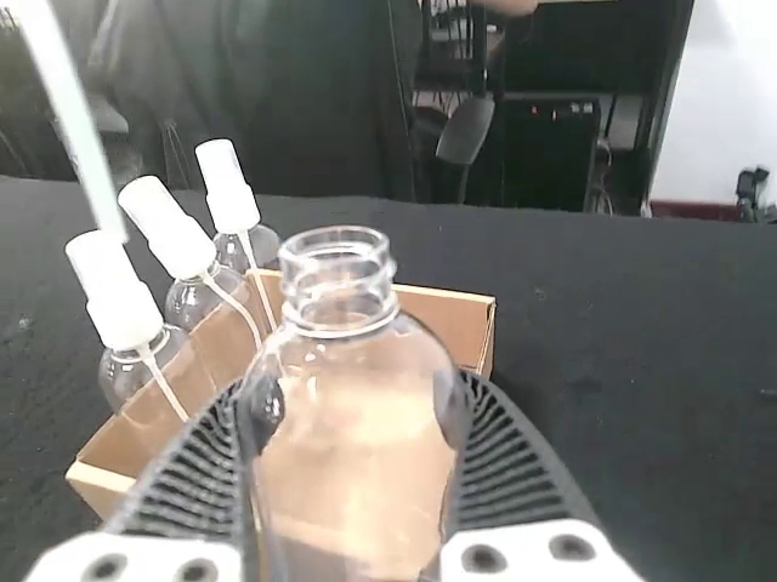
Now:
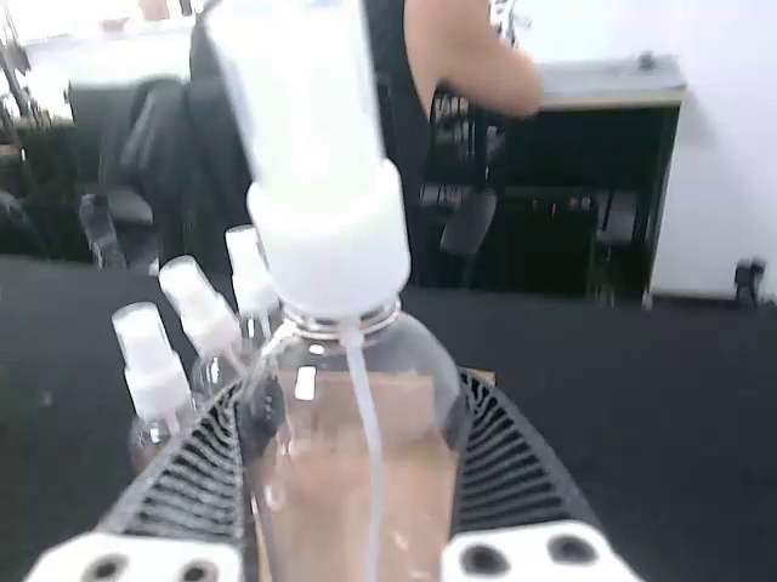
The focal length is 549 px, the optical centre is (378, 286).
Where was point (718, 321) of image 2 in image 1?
[731, 237]
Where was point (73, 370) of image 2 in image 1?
[48, 291]
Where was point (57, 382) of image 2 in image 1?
[32, 304]
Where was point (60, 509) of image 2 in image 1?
[41, 438]
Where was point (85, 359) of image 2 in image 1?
[60, 280]
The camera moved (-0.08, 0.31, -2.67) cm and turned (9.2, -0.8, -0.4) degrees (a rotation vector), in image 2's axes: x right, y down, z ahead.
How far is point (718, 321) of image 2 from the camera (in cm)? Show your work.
Same point in image 1: (731, 237)
Lens distortion: small
Corrected for the turn = (731, 237) rotated by (-9.2, 0.8, 0.4) degrees = (742, 328)
Shift in x = 742 - 718 = 24 px
Pixels from centre = 742 - 378 = 364 px
Depth = (focal length × move right - pixels from centre × move ahead) / shift = (549 × (-0.08) - 364 × (-2.67)) / 24 = (-43.92 - (-971.88)) / 24 = 927.96 / 24 = 38.7 cm
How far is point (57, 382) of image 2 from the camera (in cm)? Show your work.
Same point in image 1: (32, 304)
Lens distortion: small
Corrected for the turn = (32, 304) rotated by (-9.2, 0.8, 0.4) degrees = (36, 390)
Shift in x = 36 - 57 = -21 px
Pixels from centre = 36 - 378 = -342 px
Depth = (focal length × move right - pixels from centre × move ahead) / shift = (549 × (-0.08) - (-342) × (-2.67)) / (-21) = (-43.92 - 913.14) / (-21) = -957.06 / (-21) = 45.6 cm
